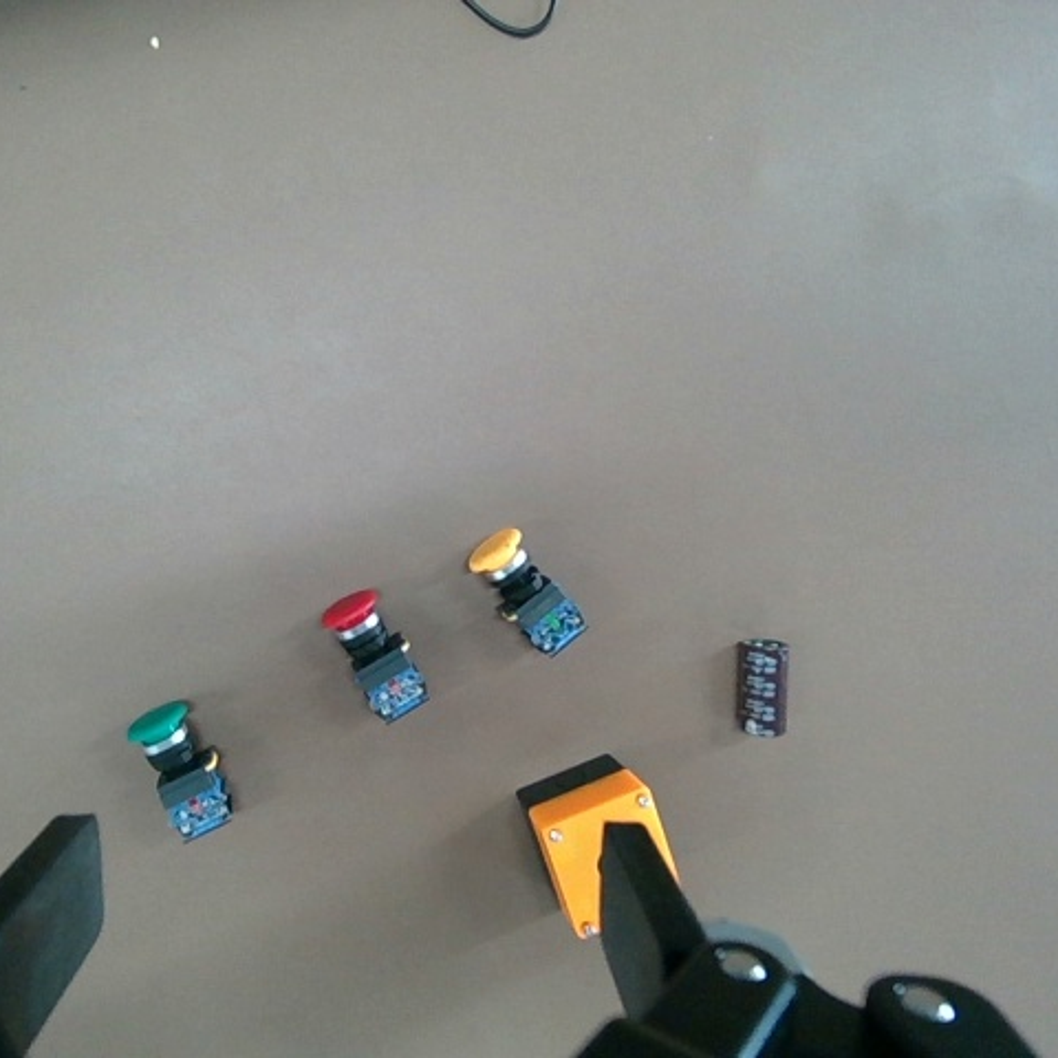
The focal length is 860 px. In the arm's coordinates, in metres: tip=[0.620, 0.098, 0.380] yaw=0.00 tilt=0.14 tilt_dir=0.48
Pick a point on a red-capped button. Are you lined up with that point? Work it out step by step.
Red-capped button: at (349, 611)
Going straight down, the gripper lands at: (317, 596)
Gap right in the picture ~ 0.019 m
Gap up in the picture ~ -0.007 m
Picture right, in the arm's axes = (cos(yaw), sin(yaw)) = (cos(0.00), sin(0.00)) = (1.000, 0.000)
Picture up, in the arm's axes = (-sin(yaw), cos(yaw)) = (0.000, 1.000)
Move = gap right * picture right + gap up * picture up = 0.019 * (1.000, 0.000) + (-0.007) * (0.000, 1.000) = (0.019, -0.007) m
New position = tip + move = (0.620, 0.098) + (0.019, -0.007) = (0.639, 0.091) m
Length of the move = sqrt(0.019**2 + (-0.007)**2) = 0.02025 m
Lined up (within 0.02 m)? 0.02025 >= 0.02, so no
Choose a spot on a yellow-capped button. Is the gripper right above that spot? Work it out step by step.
Yellow-capped button: at (501, 549)
Going straight down, the gripper lands at: (317, 596)
Gap right in the picture ~ 0.113 m
Gap up in the picture ~ 0.030 m
Picture right, in the arm's axes = (cos(yaw), sin(yaw)) = (cos(0.00), sin(0.00)) = (1.000, 0.000)
Picture up, in the arm's axes = (-sin(yaw), cos(yaw)) = (0.000, 1.000)
Move = gap right * picture right + gap up * picture up = 0.113 * (1.000, 0.000) + 0.030 * (0.000, 1.000) = (0.113, 0.030) m
New position = tip + move = (0.620, 0.098) + (0.113, 0.030) = (0.733, 0.128) m
Length of the move = sqrt(0.113**2 + 0.030**2) = 0.117 m
Lined up (within 0.02 m)? 0.117 >= 0.02, so no
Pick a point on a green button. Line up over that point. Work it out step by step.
Green button: at (162, 721)
Going straight down, the gripper lands at: (317, 596)
Gap right in the picture ~ -0.095 m
Gap up in the picture ~ -0.071 m
Picture right, in the arm's axes = (cos(yaw), sin(yaw)) = (cos(0.00), sin(0.00)) = (1.000, 0.000)
Picture up, in the arm's axes = (-sin(yaw), cos(yaw)) = (0.000, 1.000)
Move = gap right * picture right + gap up * picture up = -0.095 * (1.000, 0.000) + (-0.071) * (0.000, 1.000) = (-0.095, -0.071) m
New position = tip + move = (0.620, 0.098) + (-0.095, -0.071) = (0.525, 0.027) m
Length of the move = sqrt((-0.095)**2 + (-0.071)**2) = 0.119 m
Lined up already (within 0.02 m)? 0.119 >= 0.02, so no
